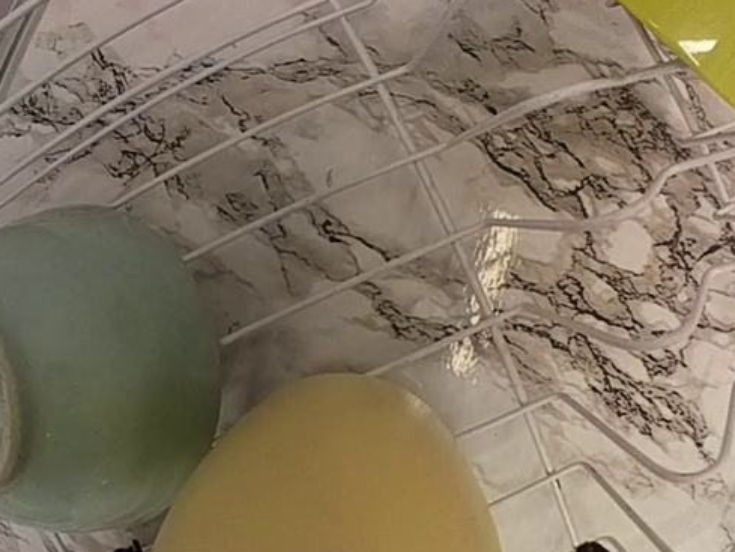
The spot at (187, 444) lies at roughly 142 millimetres from the camera.
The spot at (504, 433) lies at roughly 183 millimetres from the camera.
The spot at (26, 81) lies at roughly 199 millimetres from the camera.
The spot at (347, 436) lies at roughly 101 millimetres from the camera.
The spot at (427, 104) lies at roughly 193 millimetres from the camera.
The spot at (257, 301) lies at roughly 188 millimetres from the camera.
